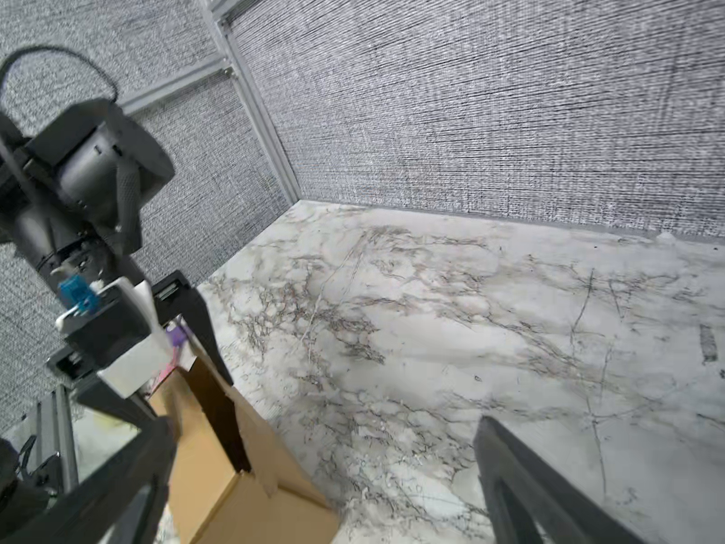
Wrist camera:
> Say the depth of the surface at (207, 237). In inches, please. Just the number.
31.3
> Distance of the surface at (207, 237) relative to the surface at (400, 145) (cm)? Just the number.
55.1
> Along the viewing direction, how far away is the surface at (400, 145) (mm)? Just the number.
640
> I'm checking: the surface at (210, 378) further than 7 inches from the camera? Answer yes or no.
Yes
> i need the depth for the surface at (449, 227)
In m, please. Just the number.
0.589
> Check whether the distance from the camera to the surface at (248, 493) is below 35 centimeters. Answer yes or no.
Yes
